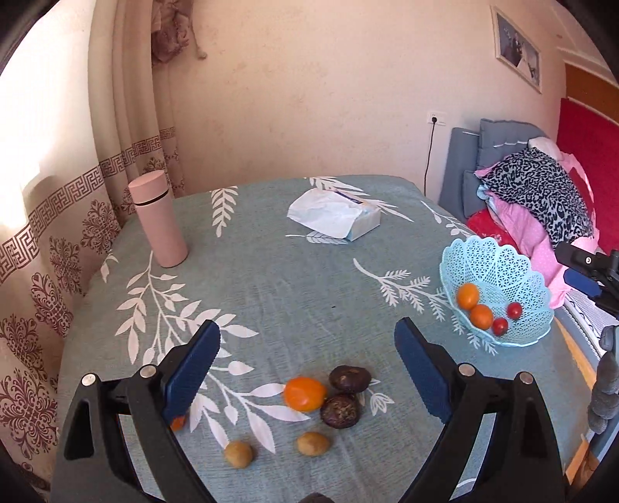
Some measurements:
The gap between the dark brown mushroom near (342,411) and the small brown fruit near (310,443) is 0.6 inches.
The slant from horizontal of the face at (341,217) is 37 deg.
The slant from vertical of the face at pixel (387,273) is 90 deg.
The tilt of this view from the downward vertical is 51 deg.
